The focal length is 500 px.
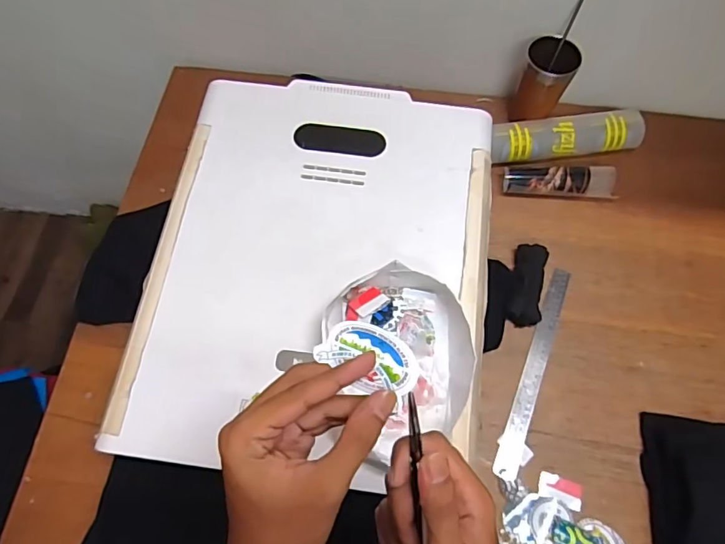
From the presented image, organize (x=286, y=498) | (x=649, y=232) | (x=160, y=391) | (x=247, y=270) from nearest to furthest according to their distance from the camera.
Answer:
(x=286, y=498)
(x=160, y=391)
(x=247, y=270)
(x=649, y=232)

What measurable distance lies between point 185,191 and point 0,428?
2.607 ft

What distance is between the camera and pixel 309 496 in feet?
0.906

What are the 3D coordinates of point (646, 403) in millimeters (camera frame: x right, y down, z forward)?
(405, 188, 707)

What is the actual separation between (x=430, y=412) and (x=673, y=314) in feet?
1.566

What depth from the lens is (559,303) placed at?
759 mm

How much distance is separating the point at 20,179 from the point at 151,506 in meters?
1.719

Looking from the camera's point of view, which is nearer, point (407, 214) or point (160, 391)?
point (160, 391)

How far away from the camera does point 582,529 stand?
0.638 m

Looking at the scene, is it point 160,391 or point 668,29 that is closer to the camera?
point 160,391

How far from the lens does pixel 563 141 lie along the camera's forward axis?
83.0 cm

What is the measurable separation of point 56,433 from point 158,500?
0.188 metres

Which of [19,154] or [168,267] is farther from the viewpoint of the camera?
[19,154]

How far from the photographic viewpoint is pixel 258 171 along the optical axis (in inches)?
25.74

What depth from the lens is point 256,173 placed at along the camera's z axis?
652 mm

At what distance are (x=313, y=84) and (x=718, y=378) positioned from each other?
0.725 metres

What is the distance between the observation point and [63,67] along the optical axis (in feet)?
6.041

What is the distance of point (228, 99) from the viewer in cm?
69.2

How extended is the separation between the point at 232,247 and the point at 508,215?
0.451m

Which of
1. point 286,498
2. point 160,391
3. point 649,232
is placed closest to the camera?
point 286,498

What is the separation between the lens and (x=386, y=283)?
56.5 cm

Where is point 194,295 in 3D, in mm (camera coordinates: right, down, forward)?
(-199, 28, 589)

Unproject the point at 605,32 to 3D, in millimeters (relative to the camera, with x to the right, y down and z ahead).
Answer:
(451, -445, 919)
